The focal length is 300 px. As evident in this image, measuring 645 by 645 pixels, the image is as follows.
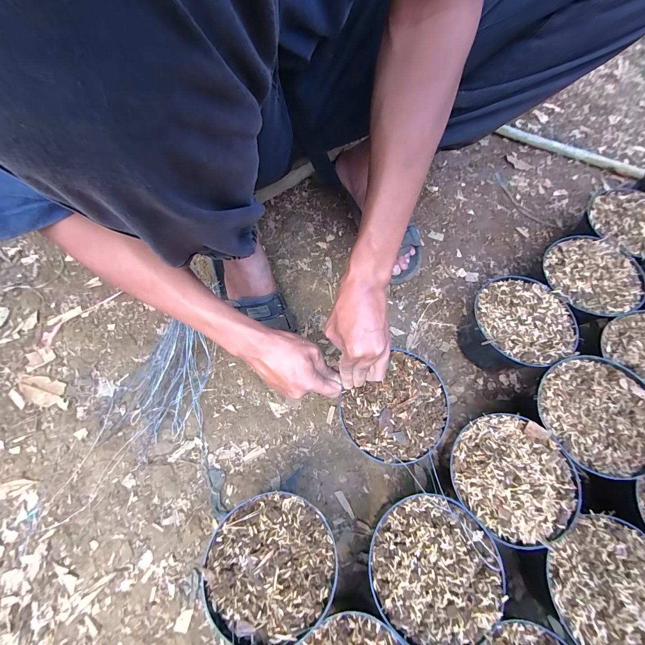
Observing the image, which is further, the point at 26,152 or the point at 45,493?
the point at 45,493

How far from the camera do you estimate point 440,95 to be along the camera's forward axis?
0.879ft

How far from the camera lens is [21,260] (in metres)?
0.610

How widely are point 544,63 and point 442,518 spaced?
55.4 cm

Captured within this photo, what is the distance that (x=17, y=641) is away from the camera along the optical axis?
0.393 meters

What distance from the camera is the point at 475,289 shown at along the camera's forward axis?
1.907 ft

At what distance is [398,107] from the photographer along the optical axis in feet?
0.909

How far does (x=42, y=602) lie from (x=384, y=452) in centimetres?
50.7

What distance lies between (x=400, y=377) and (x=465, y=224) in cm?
42.1

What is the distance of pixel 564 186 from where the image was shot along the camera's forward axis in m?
0.687

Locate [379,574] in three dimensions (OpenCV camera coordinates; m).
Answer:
(0.064, 0.282, 0.335)

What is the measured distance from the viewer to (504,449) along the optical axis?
0.377 meters

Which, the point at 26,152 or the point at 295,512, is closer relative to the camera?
the point at 26,152

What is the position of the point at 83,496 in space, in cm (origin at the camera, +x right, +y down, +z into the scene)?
(-35.2, 25.7, 44.3)

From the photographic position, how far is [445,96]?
270 mm

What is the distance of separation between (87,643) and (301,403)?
403 mm

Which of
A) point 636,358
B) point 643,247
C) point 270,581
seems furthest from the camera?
point 643,247

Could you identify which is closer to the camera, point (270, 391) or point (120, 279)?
point (120, 279)

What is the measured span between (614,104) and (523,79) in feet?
2.307

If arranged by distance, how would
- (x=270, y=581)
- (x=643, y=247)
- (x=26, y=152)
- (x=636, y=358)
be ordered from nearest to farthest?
(x=26, y=152)
(x=270, y=581)
(x=636, y=358)
(x=643, y=247)

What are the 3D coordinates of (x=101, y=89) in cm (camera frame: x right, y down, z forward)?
(-6.2, -6.5, 8.4)

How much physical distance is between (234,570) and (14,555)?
0.356 metres

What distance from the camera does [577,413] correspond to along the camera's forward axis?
0.393 metres
